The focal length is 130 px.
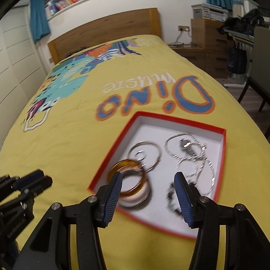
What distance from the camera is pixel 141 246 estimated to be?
0.142 meters

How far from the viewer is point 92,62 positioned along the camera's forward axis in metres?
0.944

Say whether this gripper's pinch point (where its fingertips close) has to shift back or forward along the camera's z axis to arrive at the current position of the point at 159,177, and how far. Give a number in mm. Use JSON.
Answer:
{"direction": "forward", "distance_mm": 93}

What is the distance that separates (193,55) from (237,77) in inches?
26.99

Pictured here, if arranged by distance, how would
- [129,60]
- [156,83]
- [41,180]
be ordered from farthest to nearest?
[129,60] → [156,83] → [41,180]

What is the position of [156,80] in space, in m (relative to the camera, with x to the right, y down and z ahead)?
(0.078, -0.207, 0.448)

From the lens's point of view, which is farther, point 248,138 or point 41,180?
point 248,138

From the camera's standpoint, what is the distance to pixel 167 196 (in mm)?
193

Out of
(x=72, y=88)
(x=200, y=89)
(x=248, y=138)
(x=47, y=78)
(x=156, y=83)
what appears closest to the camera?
(x=248, y=138)

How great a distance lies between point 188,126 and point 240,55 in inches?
60.19

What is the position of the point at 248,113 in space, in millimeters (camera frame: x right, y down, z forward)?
(1088, -232, 864)

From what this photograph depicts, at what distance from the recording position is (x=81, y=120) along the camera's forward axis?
38.1 centimetres

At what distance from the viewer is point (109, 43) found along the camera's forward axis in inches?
44.50

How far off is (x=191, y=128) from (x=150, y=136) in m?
0.092

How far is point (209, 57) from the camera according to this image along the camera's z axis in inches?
46.29

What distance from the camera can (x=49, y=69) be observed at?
1.557 meters

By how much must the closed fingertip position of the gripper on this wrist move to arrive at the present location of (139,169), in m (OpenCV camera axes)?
(-0.006, 0.019, 0.101)

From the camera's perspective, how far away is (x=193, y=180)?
7.77 inches

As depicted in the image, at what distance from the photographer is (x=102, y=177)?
0.230 m

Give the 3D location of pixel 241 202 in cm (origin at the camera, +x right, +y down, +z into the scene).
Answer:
(18.3, 11.6, 14.1)

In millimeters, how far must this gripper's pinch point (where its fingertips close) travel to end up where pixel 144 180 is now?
86

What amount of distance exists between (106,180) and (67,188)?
0.103 meters

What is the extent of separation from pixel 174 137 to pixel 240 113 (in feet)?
0.799

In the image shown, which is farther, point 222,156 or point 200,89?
point 200,89

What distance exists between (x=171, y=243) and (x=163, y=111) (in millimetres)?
290

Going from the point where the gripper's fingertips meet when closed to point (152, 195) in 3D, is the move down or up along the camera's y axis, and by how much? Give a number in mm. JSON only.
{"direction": "down", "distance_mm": 60}

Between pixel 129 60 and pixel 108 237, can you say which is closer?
pixel 108 237
